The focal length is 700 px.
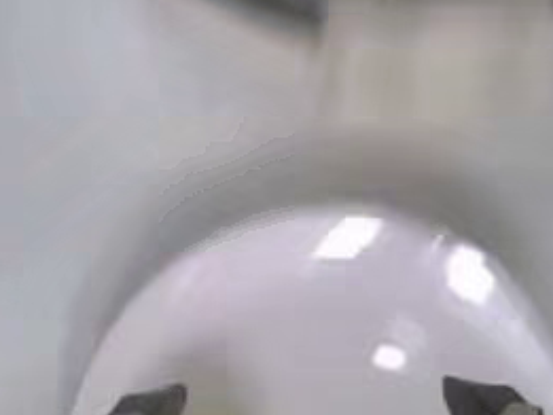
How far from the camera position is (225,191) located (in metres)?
0.447

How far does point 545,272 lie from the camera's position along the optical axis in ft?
1.478

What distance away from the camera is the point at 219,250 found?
1.367ft

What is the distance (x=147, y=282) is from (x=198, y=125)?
0.104 meters

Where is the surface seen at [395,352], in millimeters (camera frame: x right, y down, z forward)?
(76, 93, 439)

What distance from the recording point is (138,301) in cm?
41.2

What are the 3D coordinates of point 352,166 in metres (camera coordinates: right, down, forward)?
(0.049, -0.026, 0.451)

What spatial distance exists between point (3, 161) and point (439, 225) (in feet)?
0.914

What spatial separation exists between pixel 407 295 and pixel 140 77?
21.7cm

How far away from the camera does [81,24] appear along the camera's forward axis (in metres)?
0.449

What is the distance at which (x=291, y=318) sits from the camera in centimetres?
43.4

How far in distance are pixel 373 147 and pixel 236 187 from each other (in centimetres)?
9.2

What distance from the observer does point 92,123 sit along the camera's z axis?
44.6cm

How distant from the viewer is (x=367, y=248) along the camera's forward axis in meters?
0.427

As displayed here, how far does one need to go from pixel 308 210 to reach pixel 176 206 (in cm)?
8.3

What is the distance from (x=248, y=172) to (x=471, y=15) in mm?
227

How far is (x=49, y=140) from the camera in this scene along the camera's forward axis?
17.48 inches

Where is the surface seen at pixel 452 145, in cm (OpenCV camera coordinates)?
(11.5, -4.0, 45.4)
